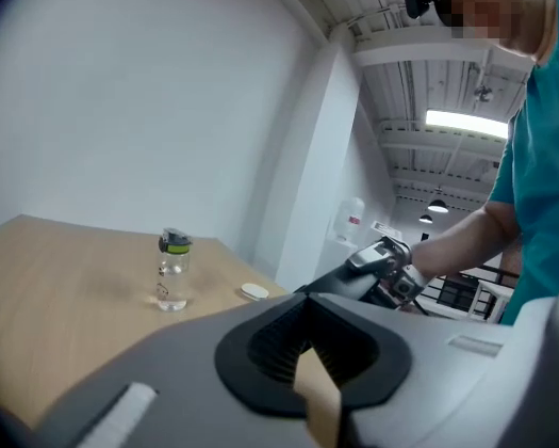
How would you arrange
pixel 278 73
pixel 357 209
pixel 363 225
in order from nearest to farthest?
pixel 278 73
pixel 357 209
pixel 363 225

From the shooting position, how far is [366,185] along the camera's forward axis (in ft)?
7.470

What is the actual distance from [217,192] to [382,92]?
89.51 inches

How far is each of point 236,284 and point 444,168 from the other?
422.4 centimetres

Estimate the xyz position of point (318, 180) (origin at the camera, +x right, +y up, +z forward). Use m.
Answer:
(0.251, 0.280, 0.991)

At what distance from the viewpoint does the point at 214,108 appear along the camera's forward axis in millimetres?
660

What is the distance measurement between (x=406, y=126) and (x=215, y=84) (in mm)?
2711

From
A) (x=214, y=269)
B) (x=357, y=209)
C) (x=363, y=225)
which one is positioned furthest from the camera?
(x=363, y=225)

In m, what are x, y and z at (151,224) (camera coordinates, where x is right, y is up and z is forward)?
(-0.571, -0.006, 0.633)

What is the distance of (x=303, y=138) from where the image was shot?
2.946 feet

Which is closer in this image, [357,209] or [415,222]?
[357,209]

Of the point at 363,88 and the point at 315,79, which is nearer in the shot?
the point at 315,79

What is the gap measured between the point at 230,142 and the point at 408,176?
13.485 feet

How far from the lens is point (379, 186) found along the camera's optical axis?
2.794 m

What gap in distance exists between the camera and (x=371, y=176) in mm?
2338

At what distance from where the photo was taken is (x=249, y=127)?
81.8 cm

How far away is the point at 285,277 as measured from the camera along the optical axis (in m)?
1.011

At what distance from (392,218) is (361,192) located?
257.8 cm

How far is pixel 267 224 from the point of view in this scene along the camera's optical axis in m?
1.016

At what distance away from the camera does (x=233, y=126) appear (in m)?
0.758

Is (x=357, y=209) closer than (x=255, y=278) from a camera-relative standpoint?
No

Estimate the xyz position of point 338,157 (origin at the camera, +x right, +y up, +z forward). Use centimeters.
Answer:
(42.8, 49.8, 108.4)

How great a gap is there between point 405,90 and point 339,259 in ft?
6.986
